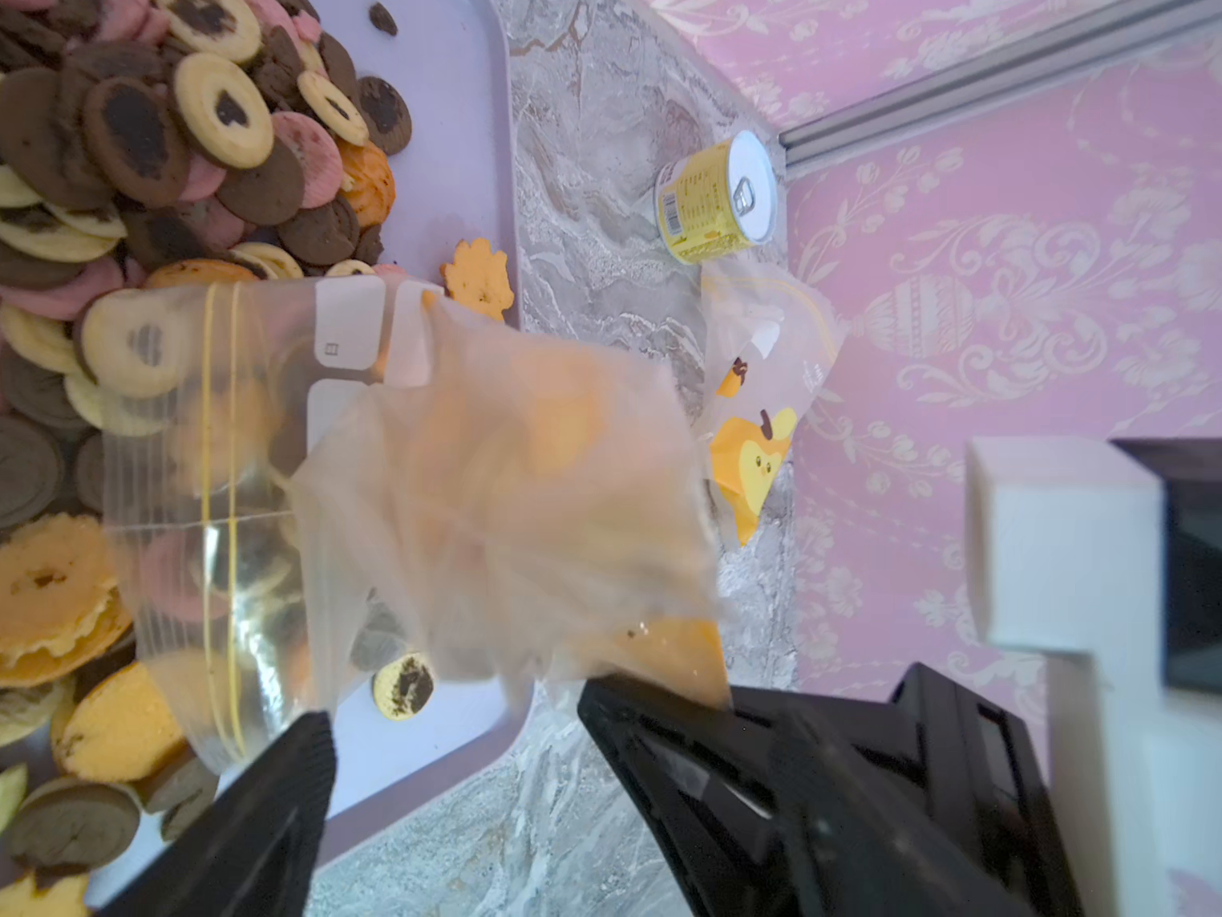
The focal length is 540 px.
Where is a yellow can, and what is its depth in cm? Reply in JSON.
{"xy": [714, 186], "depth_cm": 37.6}
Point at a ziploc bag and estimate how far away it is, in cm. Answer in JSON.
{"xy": [773, 326], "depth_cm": 41.6}
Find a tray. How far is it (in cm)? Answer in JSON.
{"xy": [442, 62], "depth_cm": 27.4}
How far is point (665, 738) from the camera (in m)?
0.136
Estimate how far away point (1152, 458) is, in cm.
8.3
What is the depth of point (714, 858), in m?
0.139
